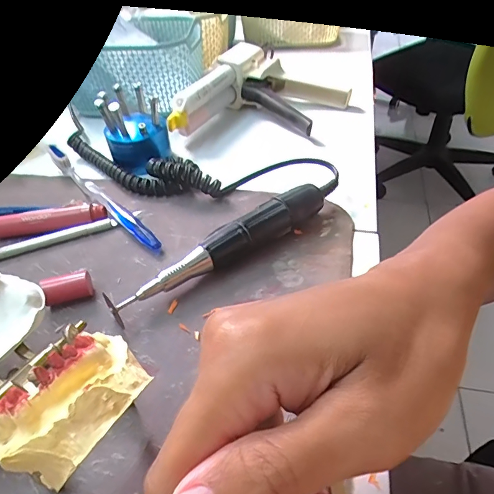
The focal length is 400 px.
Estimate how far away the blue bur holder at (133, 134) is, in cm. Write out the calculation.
Edge pixels: (116, 83), (145, 173)
Real span across the view ≈ 9.1 cm
Span in pixels = sqrt((145 - 116)^2 + (173 - 83)^2) = 95 px
Depth = focal length * real span / span in pixels = 400 * 9.1 / 95 = 38.3 cm
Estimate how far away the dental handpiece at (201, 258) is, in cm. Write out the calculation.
Edge pixels: (110, 312), (322, 189)
Real span across the view ≈ 17.0 cm
Span in pixels = sqrt((322 - 110)^2 + (312 - 189)^2) = 245 px
Depth = focal length * real span / span in pixels = 400 * 17.0 / 245 = 27.8 cm
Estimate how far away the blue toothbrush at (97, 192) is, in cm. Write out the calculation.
Edge pixels: (47, 150), (160, 250)
Real span across the view ≈ 13.3 cm
Span in pixels = sqrt((160 - 47)^2 + (250 - 150)^2) = 151 px
Depth = focal length * real span / span in pixels = 400 * 13.3 / 151 = 35.2 cm
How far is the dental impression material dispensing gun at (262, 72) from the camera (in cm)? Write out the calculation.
Edge pixels: (167, 123), (352, 91)
Real span across the view ≈ 20.3 cm
Span in pixels = sqrt((352 - 167)^2 + (123 - 91)^2) = 188 px
Depth = focal length * real span / span in pixels = 400 * 20.3 / 188 = 43.2 cm
